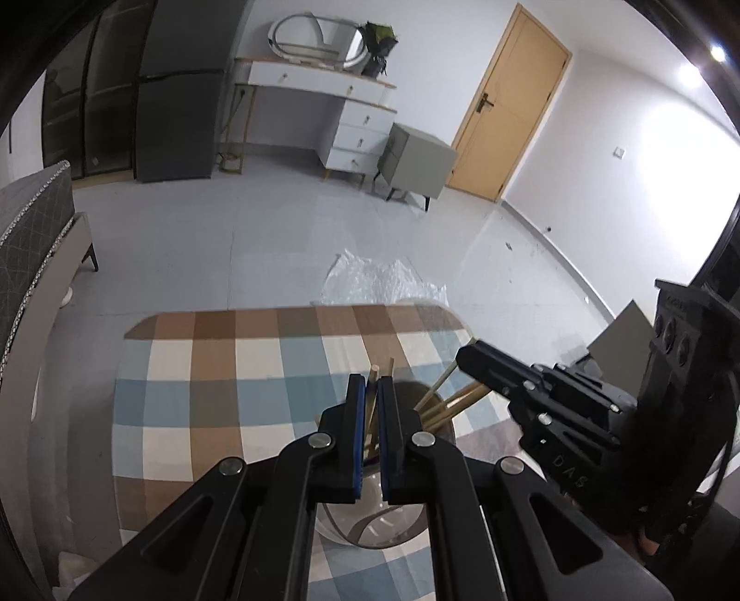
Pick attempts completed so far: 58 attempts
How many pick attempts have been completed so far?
58 attempts
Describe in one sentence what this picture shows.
A black gripper reaches toward a round container of thin sticks on a checked tablecloth, with another black device at the right and a room with furniture and a door behind.
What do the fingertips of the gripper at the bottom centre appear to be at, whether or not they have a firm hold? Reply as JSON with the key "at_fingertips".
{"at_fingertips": "thin light-brown sticks standing in a round container"}
Could you check which is nearer to the camera, the checked tablecloth at 208,393 or point 528,185? Reply in plain English.
The checked tablecloth at 208,393, it seems.
How far is point 180,166 from me, looking through this camera? Reply in plain English.
Maybe 45.7 inches.
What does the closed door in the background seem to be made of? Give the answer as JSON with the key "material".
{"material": "wood"}
Is point 348,495 at a shallower depth than point 508,288? Yes or no?
yes
